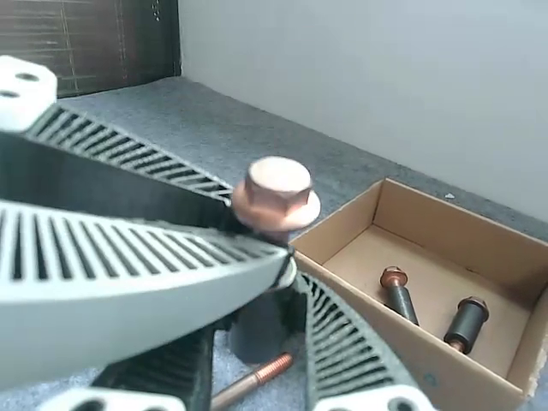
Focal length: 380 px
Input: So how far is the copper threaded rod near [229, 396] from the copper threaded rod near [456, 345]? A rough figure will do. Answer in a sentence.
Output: From the copper threaded rod near [229, 396] to the copper threaded rod near [456, 345] it is 148 mm.
